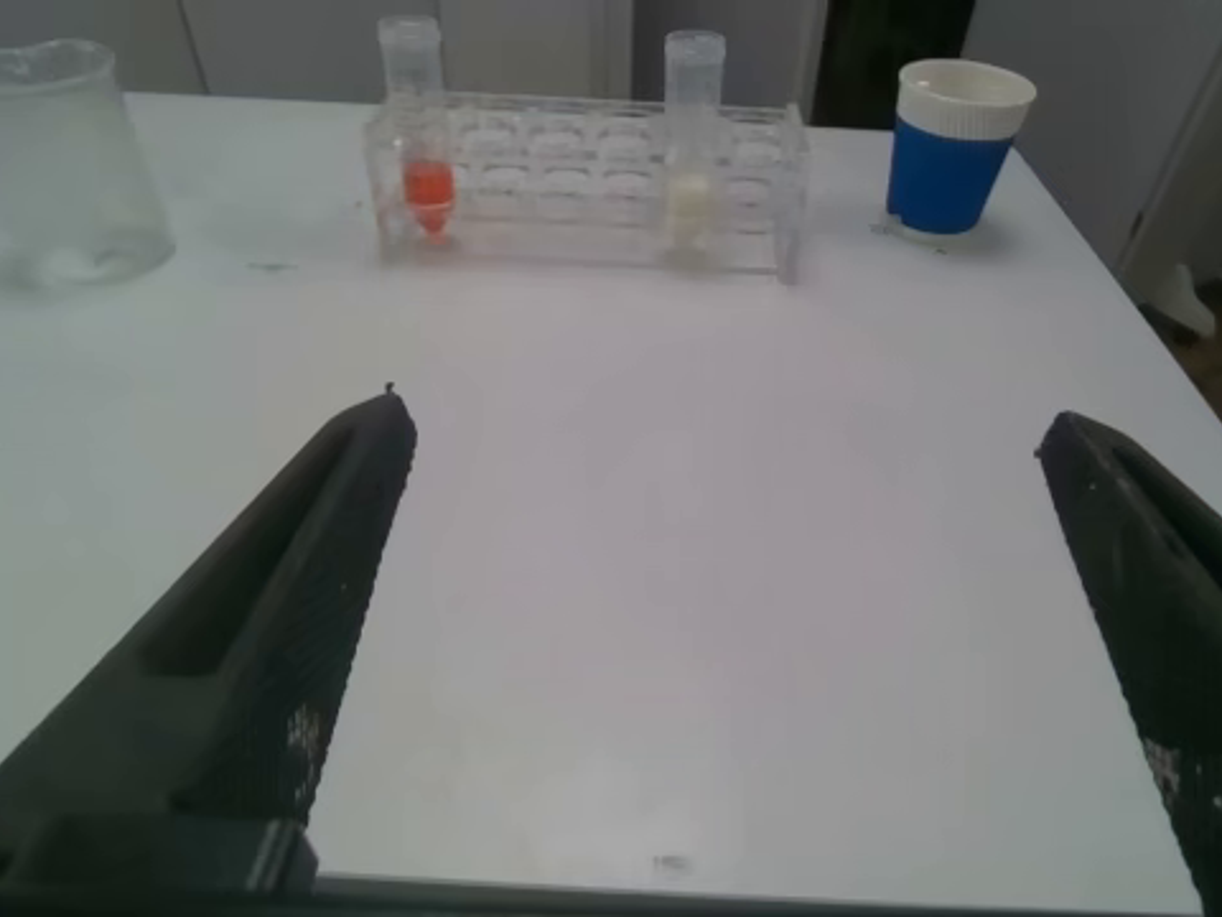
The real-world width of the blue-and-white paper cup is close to 0.064 meters.
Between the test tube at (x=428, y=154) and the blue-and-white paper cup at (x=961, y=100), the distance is 0.299 meters.
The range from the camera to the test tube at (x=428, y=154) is 0.463 meters.
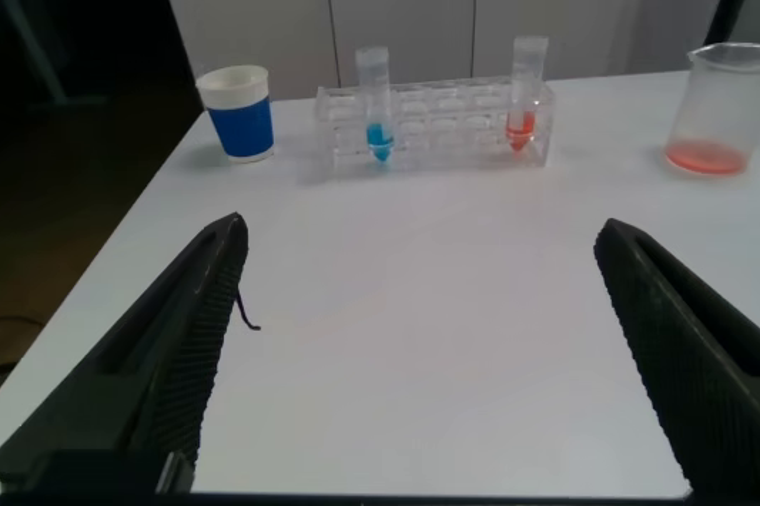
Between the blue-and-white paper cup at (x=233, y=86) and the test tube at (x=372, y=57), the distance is 0.176 meters.
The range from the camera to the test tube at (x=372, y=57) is 0.448 meters.
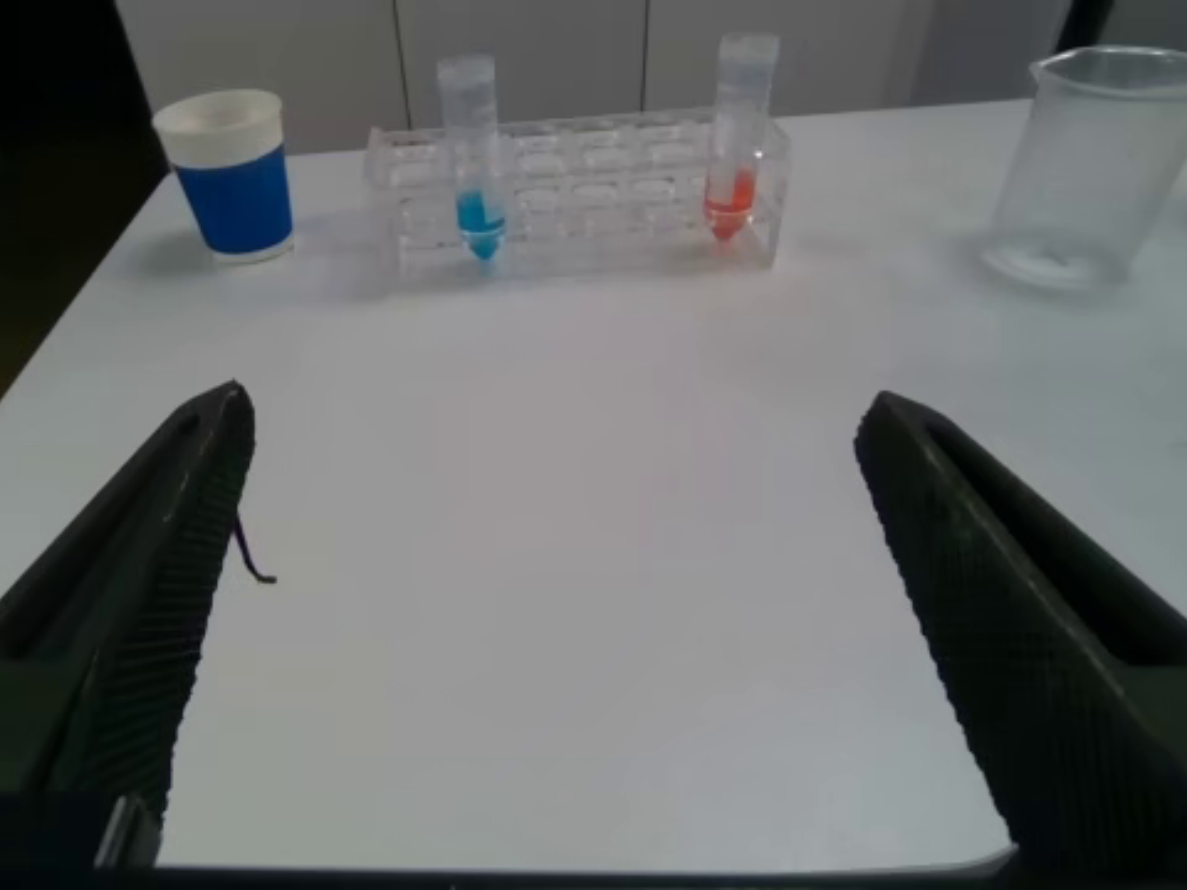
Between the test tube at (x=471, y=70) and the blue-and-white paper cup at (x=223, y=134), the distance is 0.150 meters.
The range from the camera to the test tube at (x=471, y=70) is 0.437 meters.
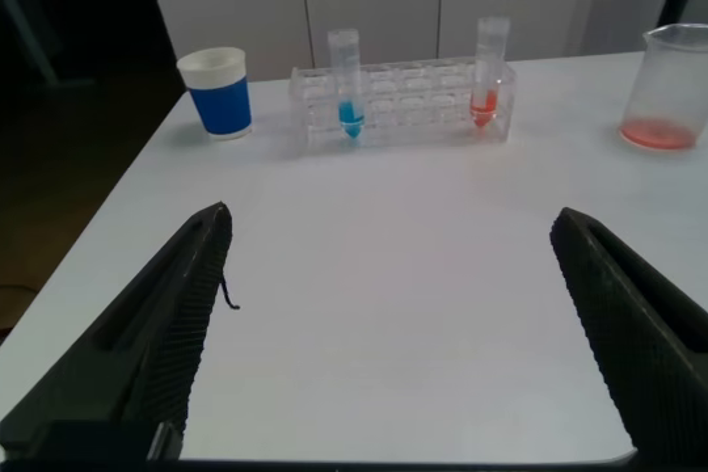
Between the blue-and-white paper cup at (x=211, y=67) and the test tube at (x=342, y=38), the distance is 0.176 meters.
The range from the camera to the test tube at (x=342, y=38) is 0.436 meters.
